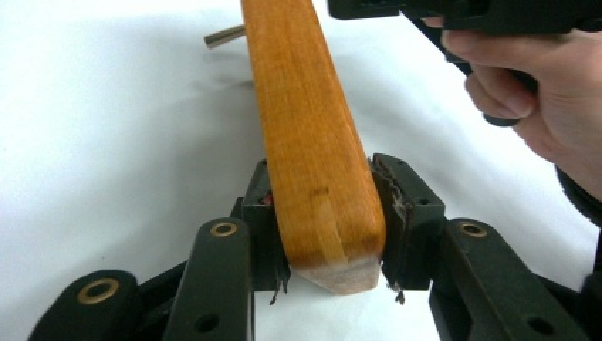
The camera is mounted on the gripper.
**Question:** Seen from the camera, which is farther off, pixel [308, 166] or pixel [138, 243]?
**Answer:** Pixel [138, 243]

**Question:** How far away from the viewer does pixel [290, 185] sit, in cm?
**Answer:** 7.9 cm

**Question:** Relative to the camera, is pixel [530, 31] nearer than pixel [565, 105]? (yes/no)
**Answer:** Yes

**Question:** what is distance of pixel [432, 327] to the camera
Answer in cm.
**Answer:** 18.0 cm

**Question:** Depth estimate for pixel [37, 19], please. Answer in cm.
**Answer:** 17.5 cm

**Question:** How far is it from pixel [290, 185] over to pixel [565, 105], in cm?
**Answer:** 16.7 cm

